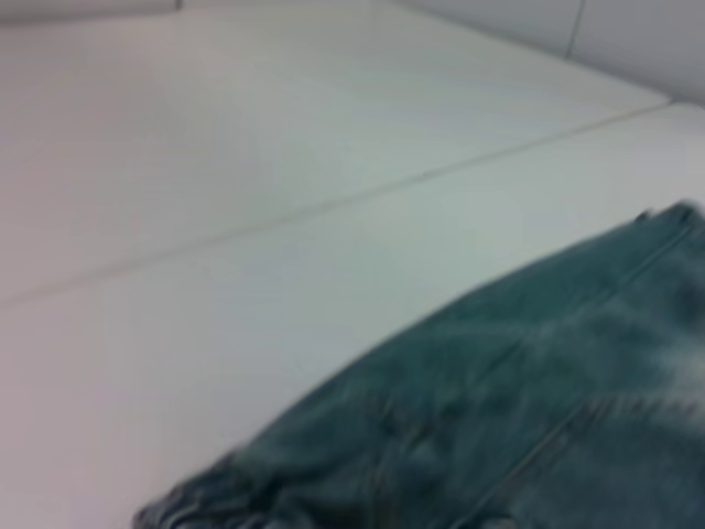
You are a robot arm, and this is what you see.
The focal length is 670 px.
Input: Let me know the depth of the surface at [384, 513]. (Unit: cm) A rough figure will do.
Output: around 29cm
Input: Which one is closer to the lens, the surface at [501, 162] or the surface at [429, 313], in this image?
Output: the surface at [429, 313]
Input: distance camera the surface at [248, 446]
(Unit: cm) A rough figure will do.
Output: around 32cm
Input: I wonder if the surface at [331, 31] is further away from the camera than the surface at [214, 457].
Output: yep
Input: How far away from the viewer does the surface at [345, 164] sit (cm)? A rough figure will do.
Output: around 63cm
Input: What is the distance between the surface at [248, 446] and the surface at [501, 162], measured point to point (cm)? A rough figure will do.
Output: around 45cm
